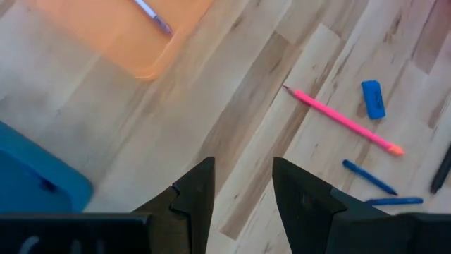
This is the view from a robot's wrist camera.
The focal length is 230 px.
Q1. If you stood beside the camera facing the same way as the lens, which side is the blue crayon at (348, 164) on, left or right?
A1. right

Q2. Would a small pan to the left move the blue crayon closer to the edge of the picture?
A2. yes

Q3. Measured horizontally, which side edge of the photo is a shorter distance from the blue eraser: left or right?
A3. right

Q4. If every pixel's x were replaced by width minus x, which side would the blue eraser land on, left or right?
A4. left

